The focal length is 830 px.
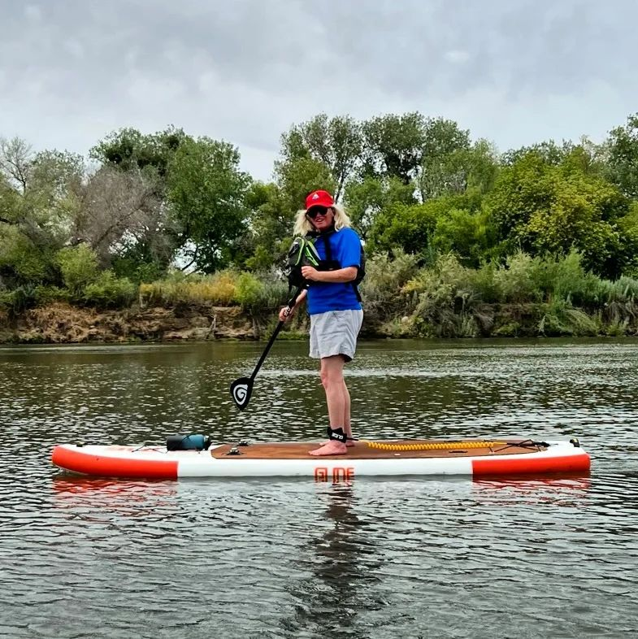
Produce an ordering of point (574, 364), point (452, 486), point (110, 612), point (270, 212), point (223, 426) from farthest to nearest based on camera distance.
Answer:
point (270, 212), point (574, 364), point (223, 426), point (452, 486), point (110, 612)

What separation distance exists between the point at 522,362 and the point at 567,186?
125 feet

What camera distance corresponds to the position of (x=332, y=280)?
27.7ft

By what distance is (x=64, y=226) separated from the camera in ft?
186

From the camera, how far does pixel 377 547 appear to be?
19.0 feet

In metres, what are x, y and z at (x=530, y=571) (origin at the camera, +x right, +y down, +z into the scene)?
(1.31, 1.57, 5.18)

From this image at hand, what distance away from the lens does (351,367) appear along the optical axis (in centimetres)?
2506

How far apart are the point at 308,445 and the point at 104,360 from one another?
22.5m

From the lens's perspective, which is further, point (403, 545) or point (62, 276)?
point (62, 276)

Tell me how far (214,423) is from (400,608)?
28.2ft

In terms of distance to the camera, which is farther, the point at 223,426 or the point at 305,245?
the point at 223,426

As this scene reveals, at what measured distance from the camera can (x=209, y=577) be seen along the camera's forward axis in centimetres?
514

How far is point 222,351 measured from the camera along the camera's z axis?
3756cm

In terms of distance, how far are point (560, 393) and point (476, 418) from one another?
13.9ft

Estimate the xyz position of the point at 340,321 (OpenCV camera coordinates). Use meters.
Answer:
(0.23, 0.02, 8.65)

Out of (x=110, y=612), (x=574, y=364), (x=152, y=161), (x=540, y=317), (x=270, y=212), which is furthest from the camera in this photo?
(x=152, y=161)

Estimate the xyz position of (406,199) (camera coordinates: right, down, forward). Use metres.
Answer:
(7.46, -10.18, 70.88)

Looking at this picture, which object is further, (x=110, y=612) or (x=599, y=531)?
(x=599, y=531)

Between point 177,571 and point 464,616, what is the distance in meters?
1.89

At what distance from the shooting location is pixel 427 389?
701 inches

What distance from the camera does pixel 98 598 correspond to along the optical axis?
4.77 metres

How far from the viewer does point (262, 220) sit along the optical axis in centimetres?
6438

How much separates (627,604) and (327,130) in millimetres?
74197
